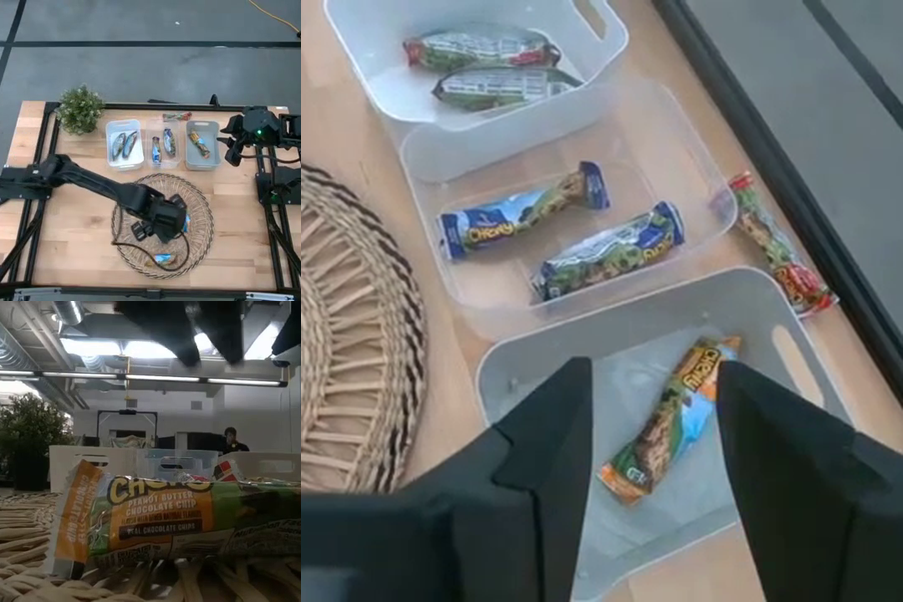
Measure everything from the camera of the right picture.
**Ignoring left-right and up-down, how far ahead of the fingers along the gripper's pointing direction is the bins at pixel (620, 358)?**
About 0.249 m

